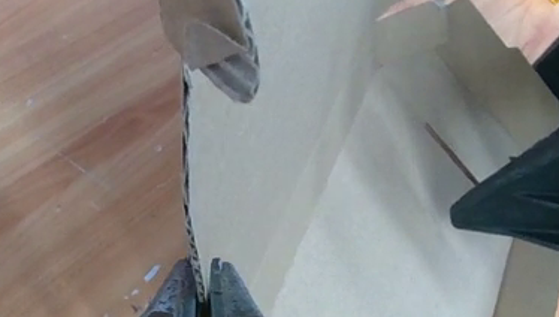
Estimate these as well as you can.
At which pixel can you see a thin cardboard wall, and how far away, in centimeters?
281,102, 20 cm
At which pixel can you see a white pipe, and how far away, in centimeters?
No white pipe in view, so I can't say.
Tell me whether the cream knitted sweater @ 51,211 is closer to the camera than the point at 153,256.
I don't see any cream knitted sweater in this image.
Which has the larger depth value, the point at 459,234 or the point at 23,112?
The point at 459,234.
